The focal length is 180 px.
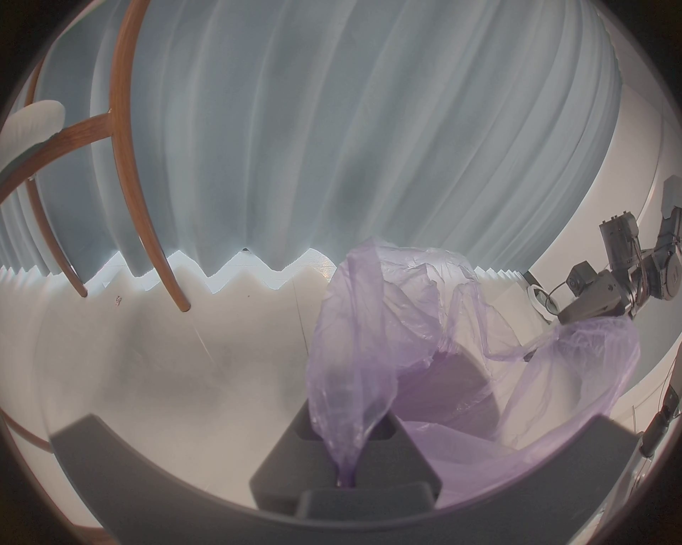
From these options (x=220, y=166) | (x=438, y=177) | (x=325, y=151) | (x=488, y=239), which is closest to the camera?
(x=220, y=166)

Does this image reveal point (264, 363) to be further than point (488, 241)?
No

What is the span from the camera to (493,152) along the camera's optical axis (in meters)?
0.391

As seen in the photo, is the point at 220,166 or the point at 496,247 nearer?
the point at 220,166

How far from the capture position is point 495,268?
102.7 cm

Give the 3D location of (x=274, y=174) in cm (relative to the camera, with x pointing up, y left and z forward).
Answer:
(19.1, 12.8, 31.5)

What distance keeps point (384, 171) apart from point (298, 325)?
0.399 metres

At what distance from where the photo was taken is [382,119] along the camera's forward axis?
0.313 meters

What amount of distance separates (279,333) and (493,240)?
102.2 cm

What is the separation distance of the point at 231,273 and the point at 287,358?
0.907 ft

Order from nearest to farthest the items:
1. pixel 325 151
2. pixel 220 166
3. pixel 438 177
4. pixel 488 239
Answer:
pixel 220 166 → pixel 325 151 → pixel 438 177 → pixel 488 239

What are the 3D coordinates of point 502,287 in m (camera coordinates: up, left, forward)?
(-0.094, -1.074, 0.983)

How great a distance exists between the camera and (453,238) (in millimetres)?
657

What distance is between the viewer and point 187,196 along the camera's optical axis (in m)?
0.263

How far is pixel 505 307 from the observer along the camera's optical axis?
826 mm

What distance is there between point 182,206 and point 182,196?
0.029m

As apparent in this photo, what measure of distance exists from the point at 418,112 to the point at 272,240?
16.18 inches

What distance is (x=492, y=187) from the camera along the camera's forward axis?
497 mm

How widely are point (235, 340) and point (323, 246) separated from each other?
0.349 meters

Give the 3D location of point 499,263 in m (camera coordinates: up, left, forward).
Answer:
(0.066, -1.032, 0.967)

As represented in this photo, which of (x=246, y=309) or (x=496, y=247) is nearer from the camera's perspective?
(x=246, y=309)

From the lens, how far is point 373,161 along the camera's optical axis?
0.365 m

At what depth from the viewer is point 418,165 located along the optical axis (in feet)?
1.422
